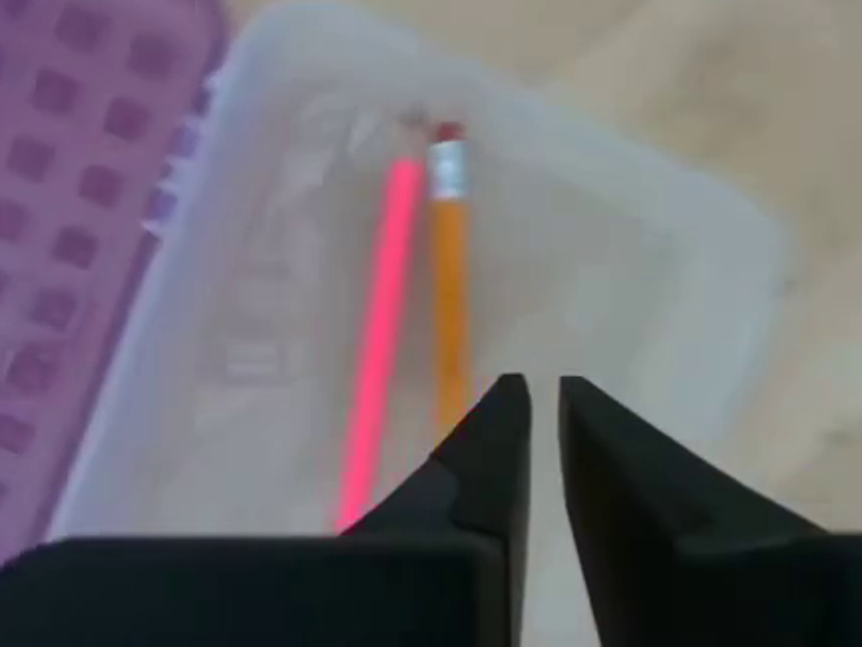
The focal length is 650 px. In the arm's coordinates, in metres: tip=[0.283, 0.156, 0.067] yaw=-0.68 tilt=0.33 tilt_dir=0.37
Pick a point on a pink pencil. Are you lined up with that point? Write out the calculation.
Pink pencil: pixel (377, 355)
Where the gripper would land: (482, 348)
Offset right in the picture ≈ -0.029 m
Offset up in the picture ≈ 0.000 m
Picture right, in the arm's axes = (cos(yaw), sin(yaw)) = (cos(-0.68), sin(-0.68)) = (0.778, -0.629)
Picture up, in the arm's axes = (-sin(yaw), cos(yaw)) = (0.629, 0.778)
Move = offset right × picture right + offset up × picture up = -0.029 × (0.778, -0.629) + 0.000 × (0.629, 0.778) = (-0.023, 0.018) m
New position = tip + move = (0.283, 0.156) + (-0.023, 0.018) = (0.260, 0.174) m
Length of the move = √((-0.023)² + 0.018²) = 0.029 m
Lined up (within 0.02 m)? 0.029 ≥ 0.02, so no
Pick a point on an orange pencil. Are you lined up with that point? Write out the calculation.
Orange pencil: pixel (448, 176)
Where the gripper would land: (482, 348)
Offset right in the picture ≈ -0.010 m
Offset up in the picture ≈ 0.046 m
Picture right, in the arm's axes = (cos(yaw), sin(yaw)) = (cos(-0.68), sin(-0.68)) = (0.778, -0.629)
Picture up, in the arm's axes = (-sin(yaw), cos(yaw)) = (0.629, 0.778)
Move = offset right × picture right + offset up × picture up = -0.010 × (0.778, -0.629) + 0.046 × (0.629, 0.778) = (0.021, 0.042) m
New position = tip + move = (0.283, 0.156) + (0.021, 0.042) = (0.304, 0.198) m
Length of the move = √(0.021² + 0.042²) = 0.047 m
Lined up (within 0.02 m)? 0.047 ≥ 0.02, so no
